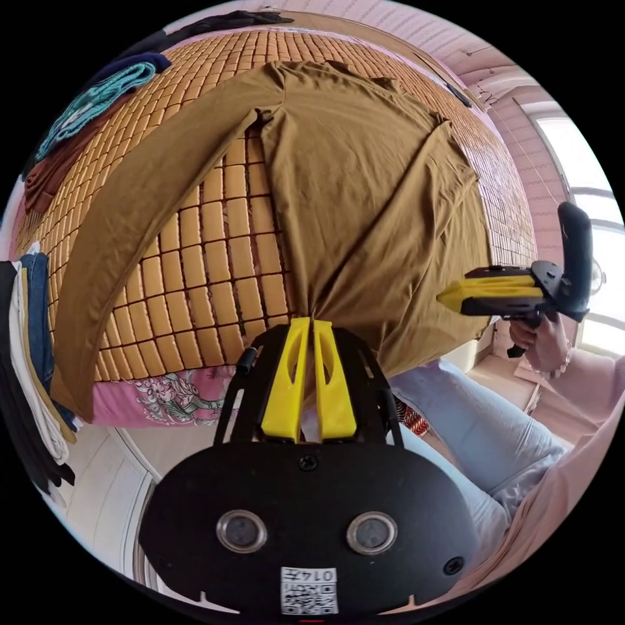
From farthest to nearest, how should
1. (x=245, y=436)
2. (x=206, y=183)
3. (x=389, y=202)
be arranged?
(x=389, y=202)
(x=206, y=183)
(x=245, y=436)

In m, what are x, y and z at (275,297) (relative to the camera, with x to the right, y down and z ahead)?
(-0.044, -0.024, 0.205)

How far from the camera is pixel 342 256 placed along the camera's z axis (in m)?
0.224

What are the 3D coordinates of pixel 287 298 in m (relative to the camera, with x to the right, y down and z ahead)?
(-0.032, -0.023, 0.210)

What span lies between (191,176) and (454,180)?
0.499 meters

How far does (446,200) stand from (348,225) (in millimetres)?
251

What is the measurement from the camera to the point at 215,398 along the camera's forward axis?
0.205 meters

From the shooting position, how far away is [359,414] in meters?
0.065

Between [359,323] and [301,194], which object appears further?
[359,323]

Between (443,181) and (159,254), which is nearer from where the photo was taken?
(159,254)

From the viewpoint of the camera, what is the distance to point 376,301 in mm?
255

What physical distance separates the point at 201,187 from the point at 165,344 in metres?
0.187

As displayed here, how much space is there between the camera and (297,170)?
181 millimetres

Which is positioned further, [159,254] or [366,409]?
[159,254]

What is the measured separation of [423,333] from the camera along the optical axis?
306 mm

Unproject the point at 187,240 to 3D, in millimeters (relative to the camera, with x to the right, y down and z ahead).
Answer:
(-141, -85, 163)

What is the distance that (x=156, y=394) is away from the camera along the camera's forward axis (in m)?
0.178

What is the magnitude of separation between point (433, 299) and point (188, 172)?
1.377 feet

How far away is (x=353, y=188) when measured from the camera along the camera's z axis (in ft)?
0.685

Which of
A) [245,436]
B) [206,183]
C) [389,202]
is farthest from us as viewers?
[389,202]

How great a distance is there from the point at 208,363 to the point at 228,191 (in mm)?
202

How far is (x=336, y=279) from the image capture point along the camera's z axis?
226 millimetres

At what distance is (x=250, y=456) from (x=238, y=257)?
18.8cm
